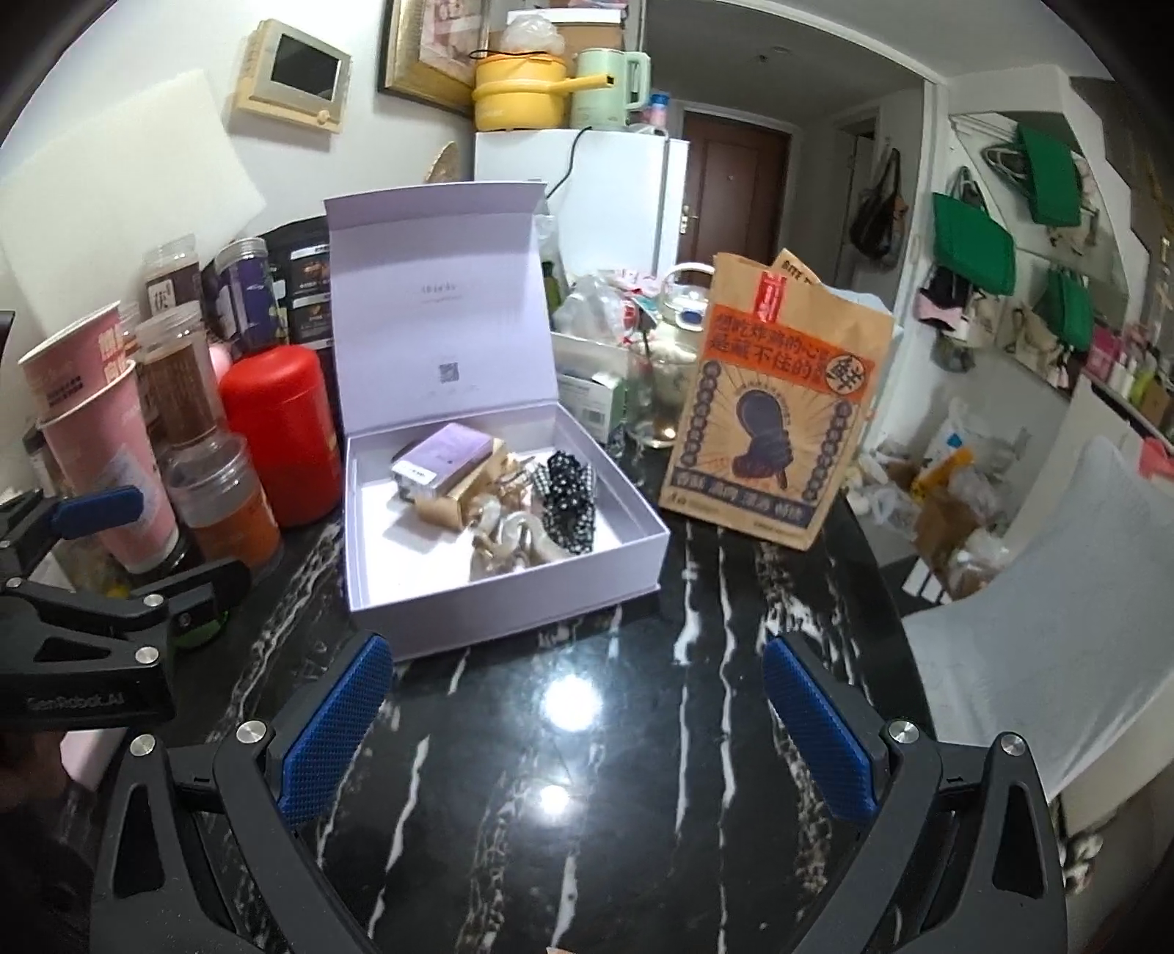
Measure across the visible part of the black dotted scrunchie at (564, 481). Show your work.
Physical size: about 4.1 cm
Edge pixels: (543, 503), (594, 501)
Size in the image = sqrt((594 - 543)^2 + (503 - 501)^2) = 51 px
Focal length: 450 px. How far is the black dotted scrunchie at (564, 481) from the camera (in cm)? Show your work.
Depth = focal length * physical size / size in the image = 450 * 4.1 / 51 = 36.2 cm
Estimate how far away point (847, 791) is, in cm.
6.0
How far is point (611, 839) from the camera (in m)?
0.197
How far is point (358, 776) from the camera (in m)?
0.210
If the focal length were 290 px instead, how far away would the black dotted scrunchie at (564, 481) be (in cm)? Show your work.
Depth = focal length * physical size / size in the image = 290 * 4.1 / 51 = 23.3 cm
